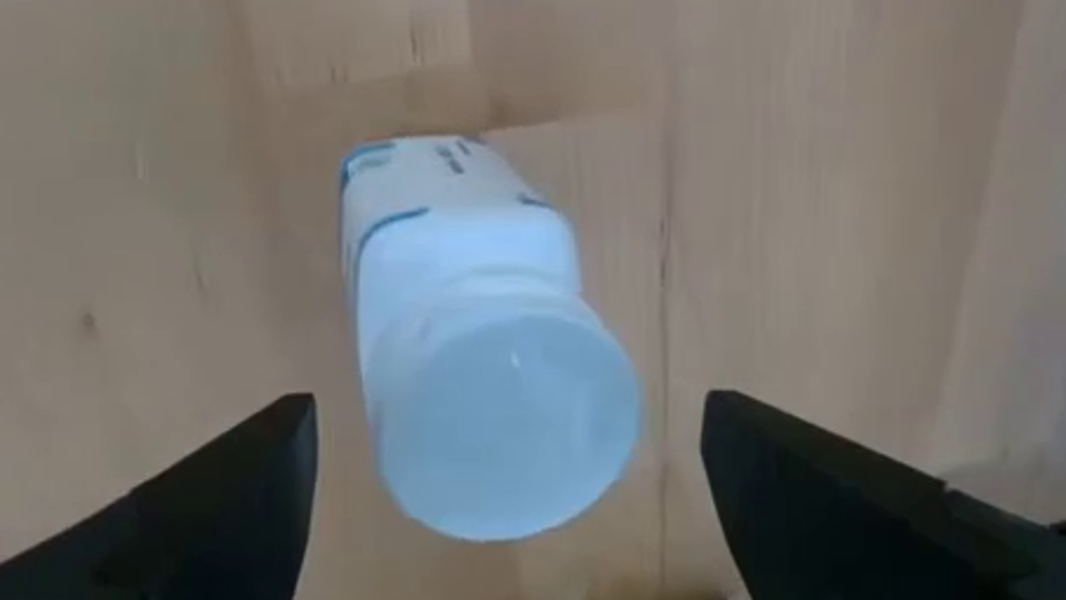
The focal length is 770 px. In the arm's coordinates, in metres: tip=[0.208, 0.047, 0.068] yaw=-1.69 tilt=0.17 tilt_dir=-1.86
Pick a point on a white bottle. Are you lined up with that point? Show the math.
White bottle: at (502, 387)
Spot straight below the gripper: (522, 429)
Error right in the picture ≈ -0.004 m
Error up in the picture ≈ 0.009 m
Picture right, in the arm's axes = (cos(yaw), sin(yaw)) = (cos(-1.69), sin(-1.69)) = (-0.119, -0.993)
Picture up, in the arm's axes = (-sin(yaw), cos(yaw)) = (0.993, -0.119)
Move = error right × picture right + error up × picture up = -0.004 × (-0.119, -0.993) + 0.009 × (0.993, -0.119) = (0.009, 0.003) m
New position = tip + move = (0.208, 0.047) + (0.009, 0.003) = (0.217, 0.050) m
Length of the move = √(0.009² + 0.003²) = 0.009 m
Lined up (within 0.02 m)? 0.009 < 0.02, so yes
